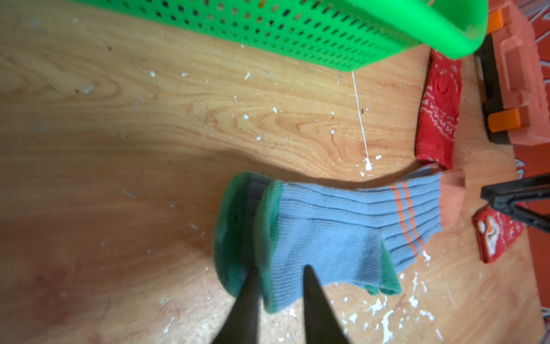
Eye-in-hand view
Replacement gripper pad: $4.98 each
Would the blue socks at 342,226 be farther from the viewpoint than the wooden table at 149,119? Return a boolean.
True

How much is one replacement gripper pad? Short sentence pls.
One replacement gripper pad costs $4.98.

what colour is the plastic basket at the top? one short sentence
The basket is green.

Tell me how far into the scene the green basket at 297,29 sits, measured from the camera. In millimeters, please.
123 mm

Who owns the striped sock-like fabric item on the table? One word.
Unknown

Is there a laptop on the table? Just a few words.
No, no laptop there.

